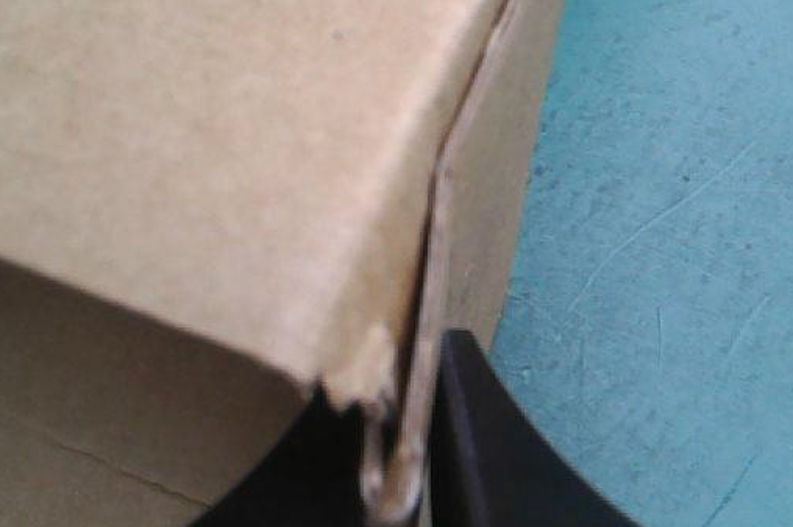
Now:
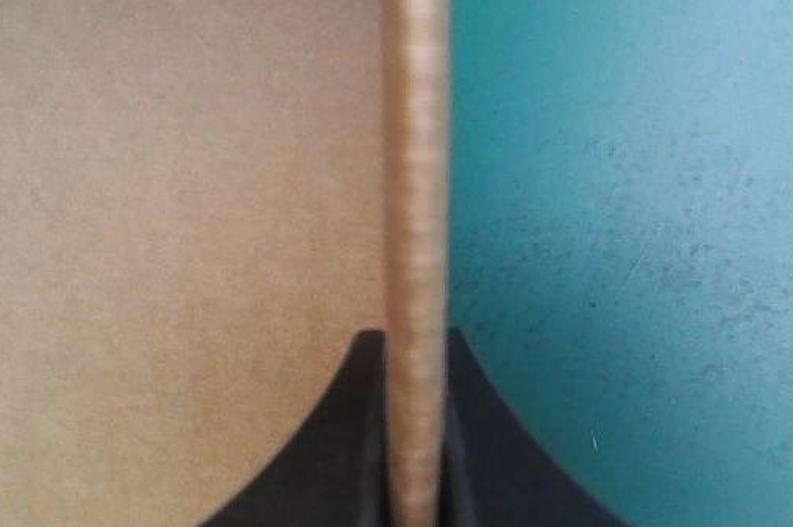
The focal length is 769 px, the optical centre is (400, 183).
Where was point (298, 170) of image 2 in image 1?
out of view
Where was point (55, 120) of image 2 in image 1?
out of view
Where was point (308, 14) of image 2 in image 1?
out of view
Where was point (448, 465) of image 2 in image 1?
on the gripper
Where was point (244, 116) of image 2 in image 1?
out of view
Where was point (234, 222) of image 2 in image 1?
out of view
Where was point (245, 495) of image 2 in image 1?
on the gripper
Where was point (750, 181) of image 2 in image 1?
out of view
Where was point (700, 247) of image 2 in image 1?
out of view
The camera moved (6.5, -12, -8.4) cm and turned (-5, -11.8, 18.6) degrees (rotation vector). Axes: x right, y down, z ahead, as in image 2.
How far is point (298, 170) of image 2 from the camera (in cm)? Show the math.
In image 1: out of view, so can't triangulate
Depth by eye ≈ 17.6 cm
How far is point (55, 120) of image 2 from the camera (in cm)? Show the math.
In image 1: out of view, so can't triangulate
Depth by eye ≈ 17.9 cm
